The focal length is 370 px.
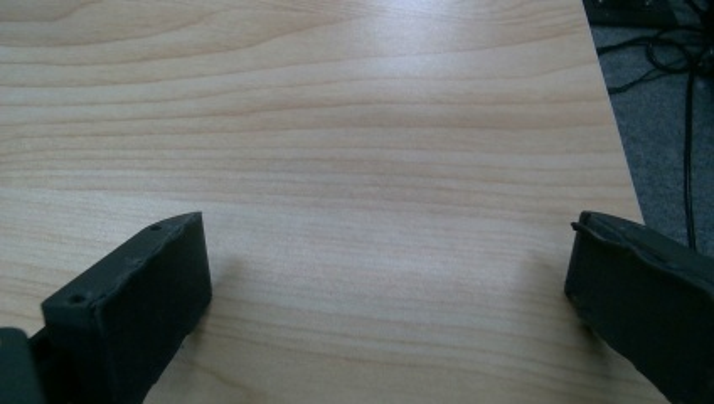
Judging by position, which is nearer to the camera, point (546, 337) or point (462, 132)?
point (546, 337)

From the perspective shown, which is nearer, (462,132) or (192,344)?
(192,344)

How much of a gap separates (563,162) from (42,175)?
0.530ft

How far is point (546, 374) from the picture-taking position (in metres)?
0.09

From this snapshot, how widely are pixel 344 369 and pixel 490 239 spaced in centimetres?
5.2

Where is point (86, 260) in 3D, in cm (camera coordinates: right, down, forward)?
(-7.4, 1.6, 10.0)

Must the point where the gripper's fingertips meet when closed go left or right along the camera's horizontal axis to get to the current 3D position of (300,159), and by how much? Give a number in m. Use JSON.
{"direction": "left", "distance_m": 0.026}

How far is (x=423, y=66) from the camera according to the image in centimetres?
13.2

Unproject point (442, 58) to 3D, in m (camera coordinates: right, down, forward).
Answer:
(0.031, -0.053, 0.134)

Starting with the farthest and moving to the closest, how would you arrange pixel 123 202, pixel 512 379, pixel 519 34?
pixel 519 34 > pixel 123 202 > pixel 512 379

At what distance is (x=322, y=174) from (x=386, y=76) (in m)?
0.04

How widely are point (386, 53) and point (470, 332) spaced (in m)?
0.10

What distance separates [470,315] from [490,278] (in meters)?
0.01

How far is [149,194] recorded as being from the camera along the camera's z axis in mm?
109

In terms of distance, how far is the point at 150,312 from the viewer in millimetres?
64

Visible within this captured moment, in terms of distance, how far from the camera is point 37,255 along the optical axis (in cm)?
10.1

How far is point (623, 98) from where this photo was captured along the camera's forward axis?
110.0cm

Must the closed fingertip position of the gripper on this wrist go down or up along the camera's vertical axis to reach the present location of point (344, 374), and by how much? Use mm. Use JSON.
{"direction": "down", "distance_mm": 35}

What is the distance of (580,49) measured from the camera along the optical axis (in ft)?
0.45

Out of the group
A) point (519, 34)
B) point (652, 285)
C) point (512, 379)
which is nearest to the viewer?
point (652, 285)

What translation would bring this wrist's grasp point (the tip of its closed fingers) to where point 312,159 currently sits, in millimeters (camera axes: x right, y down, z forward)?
(-23, -20, 2)

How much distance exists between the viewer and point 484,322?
0.09 meters

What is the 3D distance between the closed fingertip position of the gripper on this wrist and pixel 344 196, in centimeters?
1.5

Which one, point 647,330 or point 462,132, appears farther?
point 462,132

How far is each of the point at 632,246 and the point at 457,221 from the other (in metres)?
0.04

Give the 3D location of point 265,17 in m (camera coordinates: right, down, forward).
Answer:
(-0.036, -0.073, 0.144)

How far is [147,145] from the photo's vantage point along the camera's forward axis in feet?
0.38
